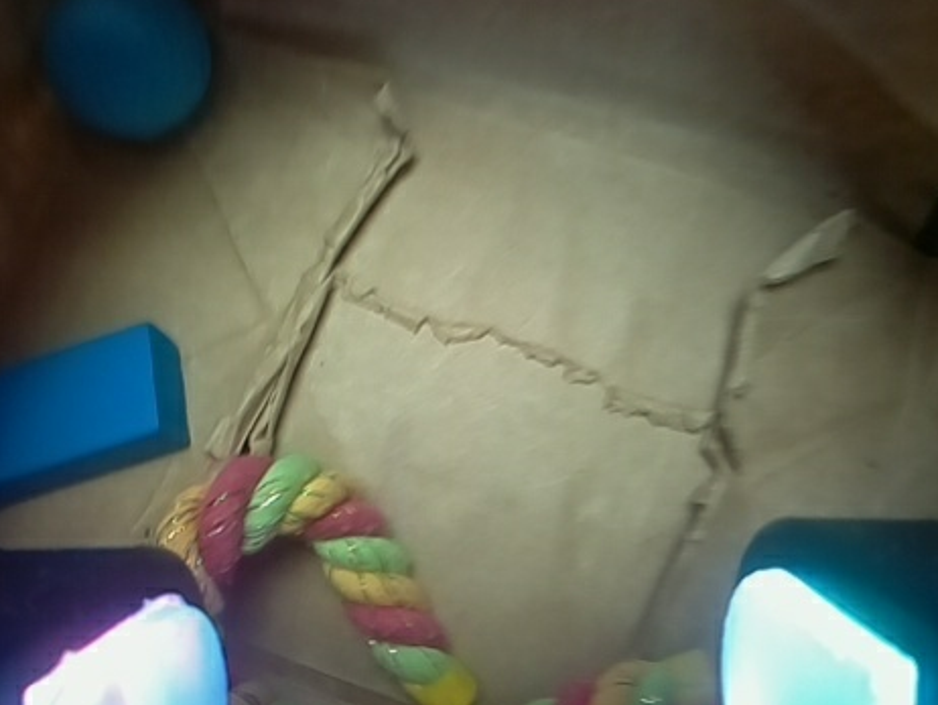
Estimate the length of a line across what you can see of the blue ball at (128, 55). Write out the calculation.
Real size ≈ 4.0 cm
Edges: (45, 55), (212, 55)
Size in the image = 212 - 45 = 167 px
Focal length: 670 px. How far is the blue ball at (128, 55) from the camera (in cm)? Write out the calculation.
Depth = focal length × real size / size in the image = 670 × 4.0 / 167 = 16.0 cm
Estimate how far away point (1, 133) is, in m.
0.17
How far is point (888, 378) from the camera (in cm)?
17.0
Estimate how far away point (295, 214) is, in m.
0.18
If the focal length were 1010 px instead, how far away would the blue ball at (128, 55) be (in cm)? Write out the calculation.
Depth = focal length × real size / size in the image = 1010 × 4.0 / 167 = 24.2 cm
